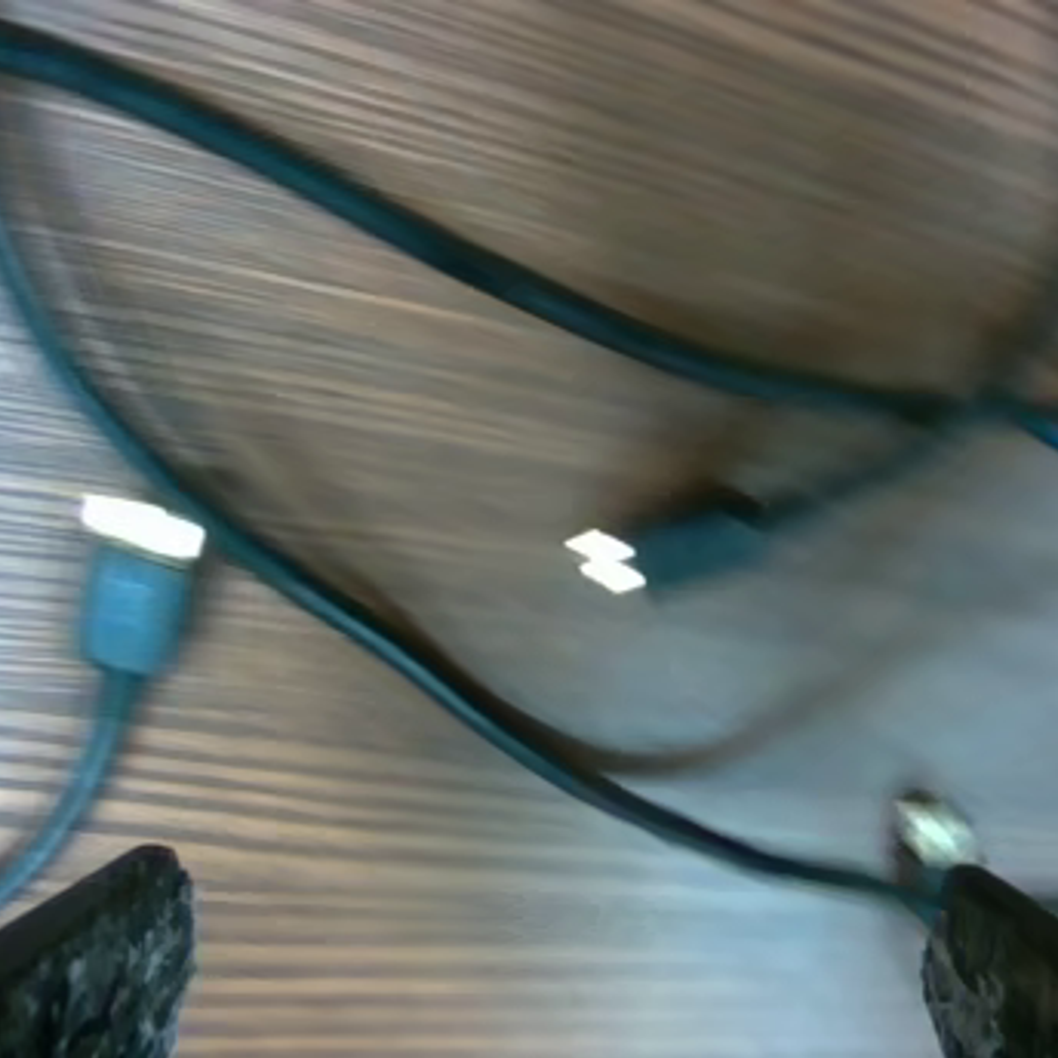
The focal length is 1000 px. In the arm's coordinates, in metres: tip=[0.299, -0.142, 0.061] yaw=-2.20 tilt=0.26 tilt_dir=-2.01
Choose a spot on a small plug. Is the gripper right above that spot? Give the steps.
Small plug: at (146, 555)
Going straight down, the gripper lands at: (452, 585)
Offset right in the image ~ -0.045 m
Offset up in the image ~ 0.011 m
Image right, in the arm's axes = (cos(yaw), sin(yaw)) = (cos(-2.20), sin(-2.20)) = (-0.589, -0.808)
Image up, in the arm's axes = (-sin(yaw), cos(yaw)) = (0.808, -0.589)
Move = offset right * image right + offset up * image up = -0.045 * (-0.589, -0.808) + 0.011 * (0.808, -0.589) = (0.035, 0.030) m
Target = tip + move = (0.299, -0.142) + (0.035, 0.030) = (0.334, -0.112) m
Length of the move = sqrt(0.035**2 + 0.030**2) = 0.046 m
Lined up (within 0.02 m)? 0.046 >= 0.02, so no
